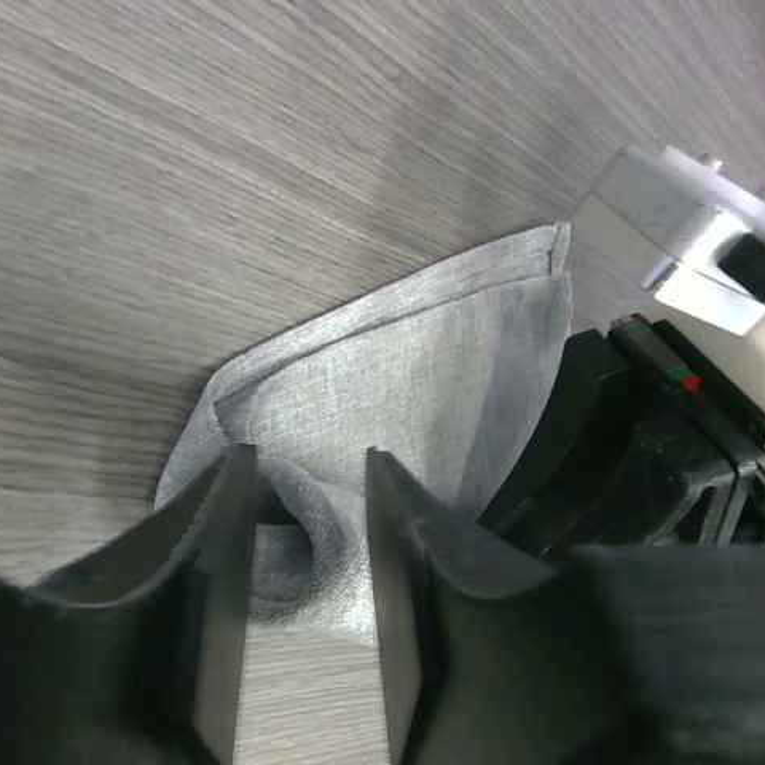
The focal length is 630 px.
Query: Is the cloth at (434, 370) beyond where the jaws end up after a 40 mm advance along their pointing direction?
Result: Yes.
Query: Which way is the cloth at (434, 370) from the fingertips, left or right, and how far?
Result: Right by 0.044 m.
